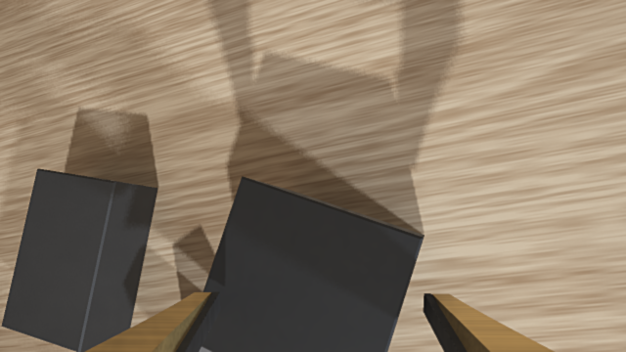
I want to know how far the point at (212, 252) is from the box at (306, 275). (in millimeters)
85

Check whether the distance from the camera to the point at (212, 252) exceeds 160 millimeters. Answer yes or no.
yes

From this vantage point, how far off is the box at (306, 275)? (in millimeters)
127

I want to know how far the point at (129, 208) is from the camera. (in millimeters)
192

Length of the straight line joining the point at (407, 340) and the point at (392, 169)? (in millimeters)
74

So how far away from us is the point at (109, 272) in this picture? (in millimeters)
184

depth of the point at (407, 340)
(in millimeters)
166

